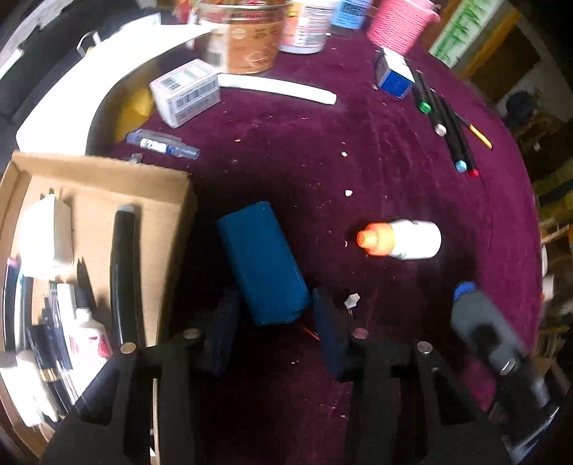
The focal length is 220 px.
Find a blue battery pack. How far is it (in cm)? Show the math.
Location: (269, 280)
Edges: (238, 210), (288, 322)
Apparent size = sqrt((288 - 238)^2 + (322 - 210)^2) = 123 px
Physical size ≈ 6.8 cm
Distance from the camera = focal length * physical size / apparent size = 220 * 6.8 / 123 = 12.2 cm
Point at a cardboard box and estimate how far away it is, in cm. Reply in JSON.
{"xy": [92, 184], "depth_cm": 10.9}
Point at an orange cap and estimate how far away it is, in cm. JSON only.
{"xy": [376, 239], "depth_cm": 12.3}
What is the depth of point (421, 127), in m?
0.193
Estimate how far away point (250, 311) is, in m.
0.113
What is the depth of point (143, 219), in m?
0.116
